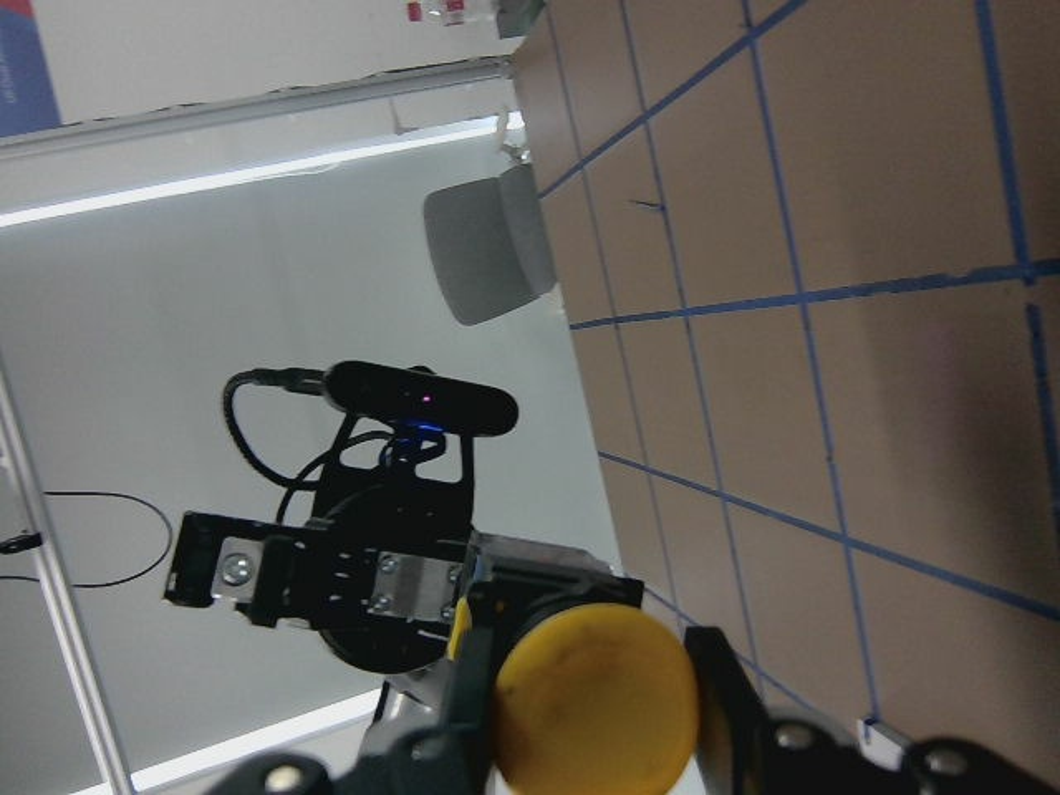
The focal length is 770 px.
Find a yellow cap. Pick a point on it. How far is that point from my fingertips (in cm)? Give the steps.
Where the fingertips would meet: pixel (589, 675), depth ≈ 16.0 cm
Yellow cap: pixel (593, 694), depth ≈ 13.3 cm
Ahead = object depth - fingertip depth = 13.3 - 16.0 = -2.7 cm
Right of the fingertips ≈ -0.1 cm
Down from the fingertips ≈ -0.7 cm
Straight-line distance = √(ahead² + right² + down²) = √((-2.7)² + (-0.1)² + (-0.7)²) = 2.8 cm
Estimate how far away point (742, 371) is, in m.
0.854
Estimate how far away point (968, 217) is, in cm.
51.7
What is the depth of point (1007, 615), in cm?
57.4
